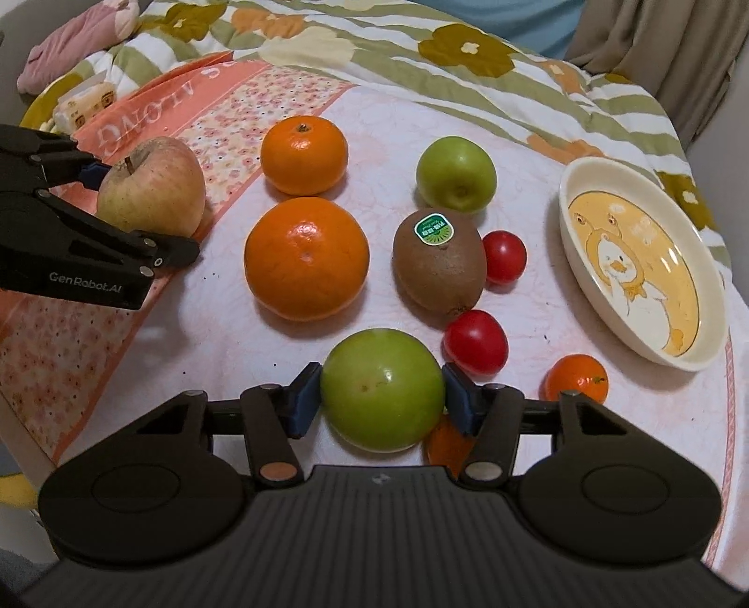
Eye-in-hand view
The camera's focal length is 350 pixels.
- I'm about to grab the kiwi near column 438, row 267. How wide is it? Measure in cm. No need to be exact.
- about 5 cm
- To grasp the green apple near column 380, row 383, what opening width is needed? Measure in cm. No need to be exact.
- about 4 cm
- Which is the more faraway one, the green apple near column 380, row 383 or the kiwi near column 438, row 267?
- the kiwi
